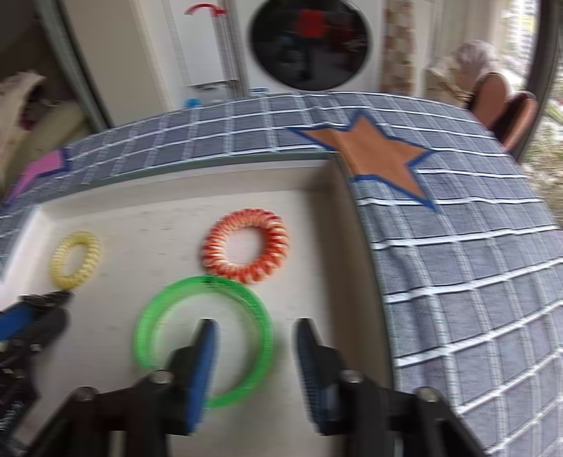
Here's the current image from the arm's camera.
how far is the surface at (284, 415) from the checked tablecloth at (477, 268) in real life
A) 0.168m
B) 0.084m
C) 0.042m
A
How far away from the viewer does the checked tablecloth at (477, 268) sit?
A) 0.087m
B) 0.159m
B
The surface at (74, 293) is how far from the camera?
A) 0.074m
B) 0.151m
B
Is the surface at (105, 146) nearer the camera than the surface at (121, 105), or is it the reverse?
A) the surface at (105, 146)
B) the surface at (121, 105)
A
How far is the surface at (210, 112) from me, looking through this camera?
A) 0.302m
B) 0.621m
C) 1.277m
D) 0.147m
A
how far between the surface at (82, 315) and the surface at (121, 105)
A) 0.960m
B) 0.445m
A
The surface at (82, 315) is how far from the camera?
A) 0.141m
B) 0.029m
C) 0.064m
A
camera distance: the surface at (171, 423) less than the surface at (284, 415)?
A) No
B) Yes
B
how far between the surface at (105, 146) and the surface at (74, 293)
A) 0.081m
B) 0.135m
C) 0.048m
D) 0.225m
D
